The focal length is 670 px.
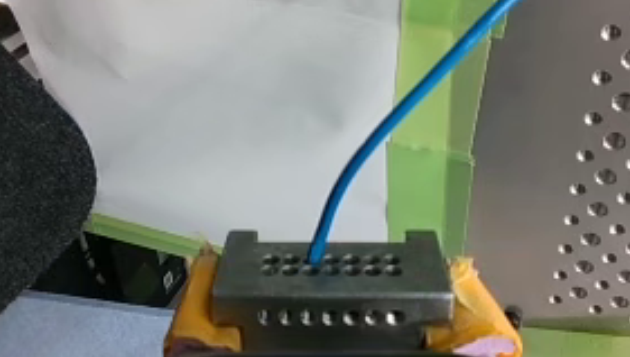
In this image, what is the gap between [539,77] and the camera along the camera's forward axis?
28.1 centimetres

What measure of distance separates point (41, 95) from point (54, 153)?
39 mm

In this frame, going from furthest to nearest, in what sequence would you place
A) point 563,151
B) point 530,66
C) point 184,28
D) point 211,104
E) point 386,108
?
point 211,104
point 184,28
point 386,108
point 563,151
point 530,66

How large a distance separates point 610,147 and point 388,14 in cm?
11.1

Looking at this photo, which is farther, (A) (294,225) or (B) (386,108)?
(A) (294,225)

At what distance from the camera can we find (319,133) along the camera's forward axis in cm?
35.4

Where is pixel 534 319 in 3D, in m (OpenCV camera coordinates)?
(0.124, 0.080, 0.381)

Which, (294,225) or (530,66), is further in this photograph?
(294,225)

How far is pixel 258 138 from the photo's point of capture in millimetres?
375

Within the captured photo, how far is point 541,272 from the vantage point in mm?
355

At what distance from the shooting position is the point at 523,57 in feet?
0.913

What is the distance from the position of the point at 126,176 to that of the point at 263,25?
17.9 centimetres

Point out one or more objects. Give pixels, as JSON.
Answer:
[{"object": "blue cable", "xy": [433, 79]}]

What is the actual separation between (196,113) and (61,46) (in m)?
0.105

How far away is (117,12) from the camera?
374mm

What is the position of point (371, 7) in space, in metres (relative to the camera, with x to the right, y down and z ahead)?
(0.024, -0.074, 0.293)

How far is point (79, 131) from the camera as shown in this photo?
456mm

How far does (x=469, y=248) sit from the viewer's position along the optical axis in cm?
36.5
